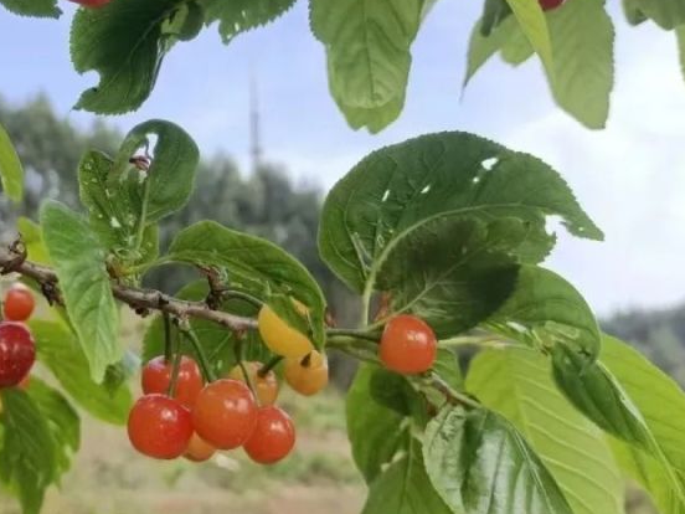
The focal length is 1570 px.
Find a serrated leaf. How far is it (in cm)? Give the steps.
Pixel: (437, 196)
Opposite edges: (323, 214), (564, 184)
Size in the image = sqrt((564 - 323)**2 + (214 - 184)**2) = 243 px
Actual size ~ 6.4 cm
Depth = focal length * actual size / size in the image = 1570 * 6.4 / 243 = 41.3 cm
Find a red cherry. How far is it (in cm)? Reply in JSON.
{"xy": [1, 354], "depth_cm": 46.1}
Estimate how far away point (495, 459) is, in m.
0.392
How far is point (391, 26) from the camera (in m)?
0.451
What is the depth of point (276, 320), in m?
0.402
